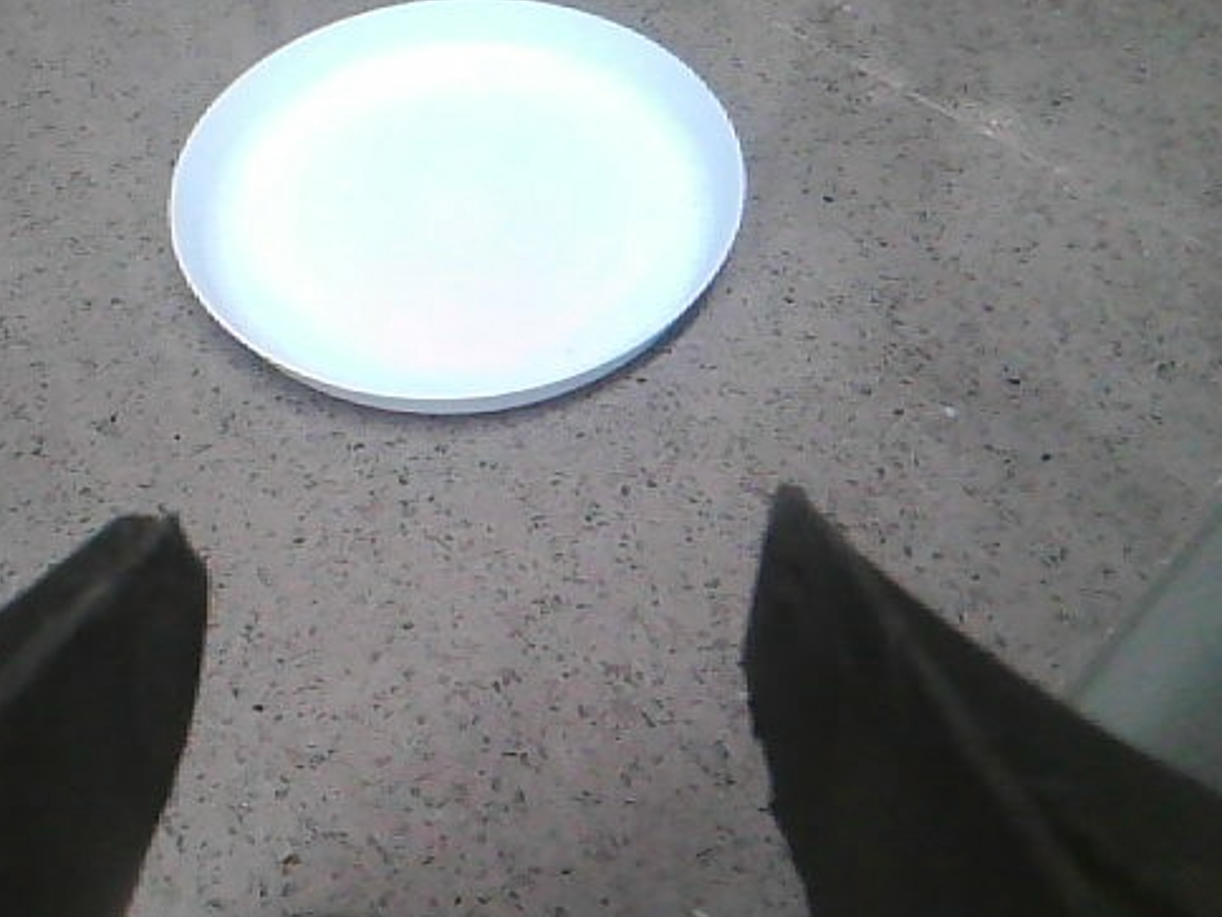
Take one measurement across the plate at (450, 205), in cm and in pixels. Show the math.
Physical size ≈ 18.0 cm
Edge pixels: (172, 231), (745, 179)
Size in pixels = √((745 - 172)² + (231 - 179)²) = 575 px
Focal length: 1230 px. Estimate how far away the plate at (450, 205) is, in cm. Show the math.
Distance = focal length · physical size / size in pixels = 1230 · 18.0 / 575 = 38.5 cm
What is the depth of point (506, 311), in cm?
37.8
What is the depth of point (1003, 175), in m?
0.409
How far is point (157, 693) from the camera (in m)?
0.108
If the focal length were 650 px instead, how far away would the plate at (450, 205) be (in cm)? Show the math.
Distance = focal length · physical size / size in pixels = 650 · 18.0 / 575 = 20.3 cm
